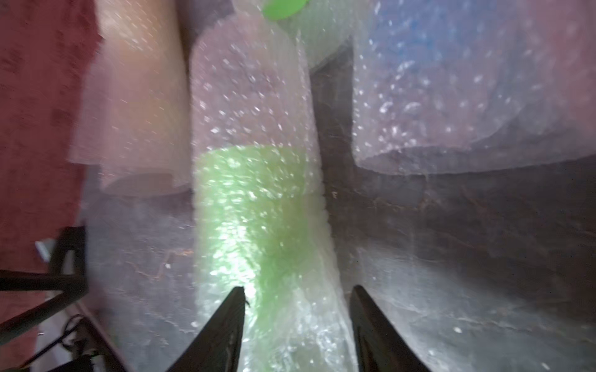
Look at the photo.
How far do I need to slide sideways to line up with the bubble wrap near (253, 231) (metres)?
left by 0.026 meters
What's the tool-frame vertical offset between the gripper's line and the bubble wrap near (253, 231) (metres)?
up by 0.005 meters
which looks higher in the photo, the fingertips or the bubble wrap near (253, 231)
the bubble wrap near (253, 231)
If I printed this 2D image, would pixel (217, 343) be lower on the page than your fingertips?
yes
